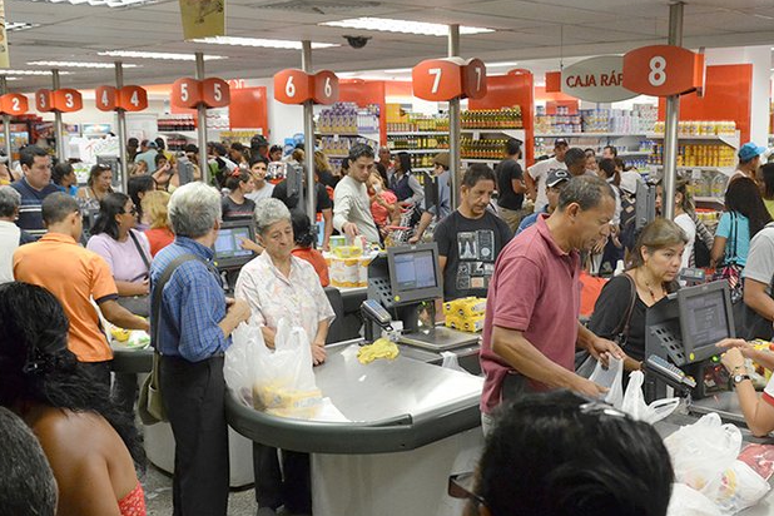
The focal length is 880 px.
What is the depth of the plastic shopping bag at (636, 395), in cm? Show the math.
Endpoints: (615, 379), (667, 417)
Actual size ≈ 20.1 cm
Size in the image = √((667 − 615)² + (417 − 379)²) = 64 px
Distance = focal length × actual size ÷ size in the image = 880 × 20.1 ÷ 64 = 276.4 cm
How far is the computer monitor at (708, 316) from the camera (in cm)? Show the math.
Endpoints: (700, 284), (709, 358)
Actual size ≈ 29.0 cm
Size in the image = √((709 − 700)² + (358 − 284)²) = 75 px
Distance = focal length × actual size ÷ size in the image = 880 × 29.0 ÷ 75 = 340.3 cm
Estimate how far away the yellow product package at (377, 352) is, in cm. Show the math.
Endpoints: (356, 354), (398, 347)
Actual size ≈ 20.7 cm
Size in the image = √((398 − 356)² + (354 − 347)²) = 43 px
Distance = focal length × actual size ÷ size in the image = 880 × 20.7 ÷ 43 = 423.6 cm
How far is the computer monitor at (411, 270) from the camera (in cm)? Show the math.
Endpoints: (408, 245), (415, 302)
Actual size ≈ 29.3 cm
Size in the image = √((415 − 408)² + (302 − 245)²) = 57 px
Distance = focal length × actual size ÷ size in the image = 880 × 29.3 ÷ 57 = 452.4 cm
